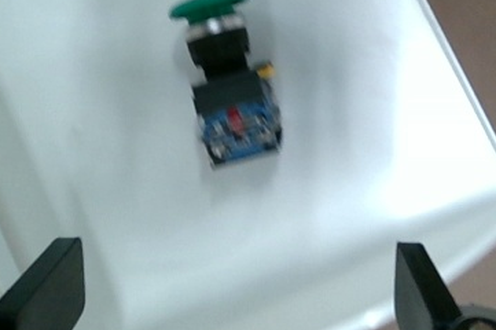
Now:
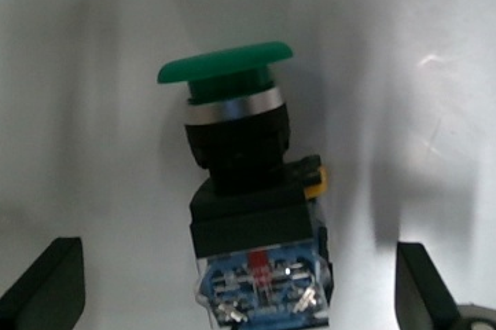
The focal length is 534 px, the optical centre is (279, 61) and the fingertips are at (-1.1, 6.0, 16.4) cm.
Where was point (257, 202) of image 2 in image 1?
[230, 80]
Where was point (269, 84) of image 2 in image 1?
[234, 13]
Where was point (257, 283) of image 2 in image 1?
[234, 130]
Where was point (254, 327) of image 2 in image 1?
[235, 157]
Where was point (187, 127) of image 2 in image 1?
[188, 43]
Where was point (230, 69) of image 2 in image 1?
[209, 5]
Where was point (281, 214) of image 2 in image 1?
[245, 85]
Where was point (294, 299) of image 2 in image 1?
[257, 137]
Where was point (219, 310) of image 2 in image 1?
[212, 149]
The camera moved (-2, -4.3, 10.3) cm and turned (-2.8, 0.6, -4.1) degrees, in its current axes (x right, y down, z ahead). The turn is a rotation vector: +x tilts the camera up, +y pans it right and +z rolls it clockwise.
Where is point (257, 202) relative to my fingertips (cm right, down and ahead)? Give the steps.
Same point in image 1: (230, 80)
Lens distortion: small
With the camera's turn undone = (230, 80) rotated by (2.8, -0.6, 4.1) degrees = (224, 50)
Shift in y = 50 − 202 = -152 px
Pixels from centre = 50 − 61 = -11 px
Depth = (focal length × move down − pixels from centre × move ahead) / shift = (534 × (-4.3) − (-11) × 10.3) / (-152) = (-2296.2 − (-113.3)) / (-152) = -2182.9 / (-152) = 14.4 cm
Right of the camera = (x − centre x) × depth / focal length = (257 − 279) × 14.4 / 534 = -0.6 cm
Down from the camera = (y − centre y) × depth / focal length = (202 − 61) × 14.4 / 534 = 3.8 cm
Offset = (right, down, depth) − fingertips = (-0.6, 3.8, 14.4) − (-1.1, 6.0, 16.4) = (0.5, -2.2, -2.0) cm
Would the fingertips close on that exact spot? no
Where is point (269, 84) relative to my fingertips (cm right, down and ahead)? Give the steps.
Same point in image 1: (234, 13)
Lens distortion: small
With the camera's turn undone = (234, 13) rotated by (2.8, -0.6, 4.1) degrees = (233, -17)
Shift in y = -17 − 84 = -101 px
Pixels from centre = -17 − 61 = -78 px
Depth = (focal length × move down − pixels from centre × move ahead) / shift = (534 × (-4.3) − (-78) × 10.3) / (-101) = (-2296.2 − (-803.4)) / (-101) = -1492.8 / (-101) = 14.8 cm
Right of the camera = (x − centre x) × depth / focal length = (269 − 279) × 14.8 / 534 = -0.3 cm
Down from the camera = (y − centre y) × depth / focal length = (84 − 61) × 14.8 / 534 = 0.6 cm
Offset = (right, down, depth) − fingertips = (-0.3, 0.6, 14.8) − (-1.1, 6.0, 16.4) = (0.8, -5.4, -1.6) cm
Would the fingertips close on that exact spot? no
